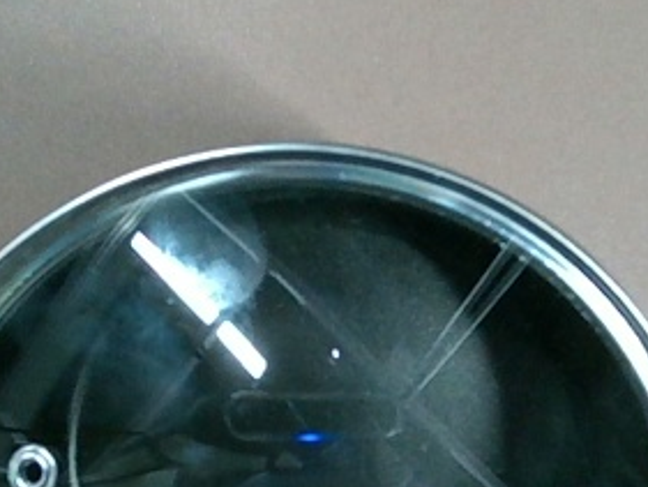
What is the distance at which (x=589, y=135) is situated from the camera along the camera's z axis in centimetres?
25.3

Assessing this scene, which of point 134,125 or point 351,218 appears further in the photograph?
point 134,125

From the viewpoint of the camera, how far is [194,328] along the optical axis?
0.211 m

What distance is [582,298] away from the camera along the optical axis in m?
0.185

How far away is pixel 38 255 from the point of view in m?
0.183

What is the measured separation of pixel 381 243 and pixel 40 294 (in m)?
0.079

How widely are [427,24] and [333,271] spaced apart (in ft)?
0.258

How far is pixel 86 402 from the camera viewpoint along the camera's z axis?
0.657 ft

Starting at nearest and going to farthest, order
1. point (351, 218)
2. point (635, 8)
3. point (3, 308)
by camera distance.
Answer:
point (3, 308), point (351, 218), point (635, 8)

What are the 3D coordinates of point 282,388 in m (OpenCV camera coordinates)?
(-0.010, 0.037, 0.222)

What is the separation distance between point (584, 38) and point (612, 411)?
0.359 feet

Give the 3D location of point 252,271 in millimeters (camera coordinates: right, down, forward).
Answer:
(-17, 7, 215)

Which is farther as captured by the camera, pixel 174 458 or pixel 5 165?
pixel 5 165

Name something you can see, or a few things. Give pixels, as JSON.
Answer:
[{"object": "glass lid", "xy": [298, 407]}]

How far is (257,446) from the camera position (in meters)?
0.221

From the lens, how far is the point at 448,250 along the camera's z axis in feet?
0.687

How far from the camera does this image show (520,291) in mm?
205

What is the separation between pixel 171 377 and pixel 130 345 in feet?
0.046
